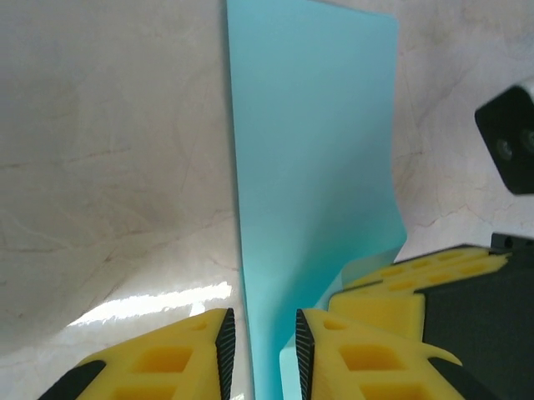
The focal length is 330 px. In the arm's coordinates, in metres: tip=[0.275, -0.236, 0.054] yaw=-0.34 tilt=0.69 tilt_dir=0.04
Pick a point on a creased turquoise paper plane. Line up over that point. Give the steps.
Creased turquoise paper plane: pixel (312, 64)
Going straight down, the gripper lands at: (204, 279)
Error right in the image ≈ 0.050 m
Error up in the image ≈ 0.079 m
Image right, in the arm's axes = (cos(yaw), sin(yaw)) = (cos(-0.34), sin(-0.34)) = (0.943, -0.333)
Image up, in the arm's axes = (-sin(yaw), cos(yaw)) = (0.333, 0.943)
Move = error right × image right + error up × image up = 0.050 × (0.943, -0.333) + 0.079 × (0.333, 0.943) = (0.073, 0.058) m
New position = tip + move = (0.275, -0.236) + (0.073, 0.058) = (0.348, -0.178) m
Distance to move = √(0.073² + 0.058²) = 0.093 m
Lined up before the move (within 0.02 m)? 0.093 ≥ 0.02, so no
